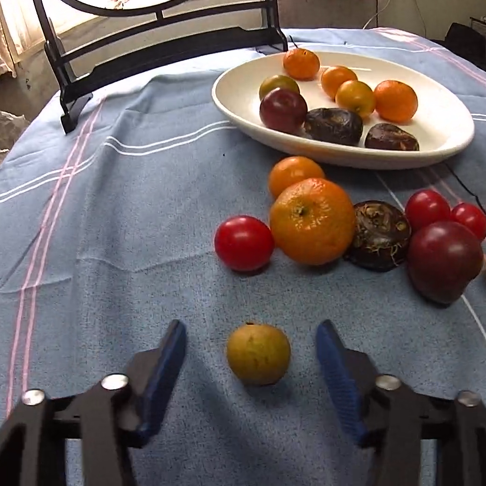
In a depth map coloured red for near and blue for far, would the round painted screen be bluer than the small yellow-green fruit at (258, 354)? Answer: yes
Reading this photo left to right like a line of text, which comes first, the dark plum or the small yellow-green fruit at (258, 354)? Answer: the small yellow-green fruit
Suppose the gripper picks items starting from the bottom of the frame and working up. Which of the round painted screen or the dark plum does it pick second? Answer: the round painted screen
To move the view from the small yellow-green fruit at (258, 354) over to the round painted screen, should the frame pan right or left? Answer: left
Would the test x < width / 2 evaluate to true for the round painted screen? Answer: yes
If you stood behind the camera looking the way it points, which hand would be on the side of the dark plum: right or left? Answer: right
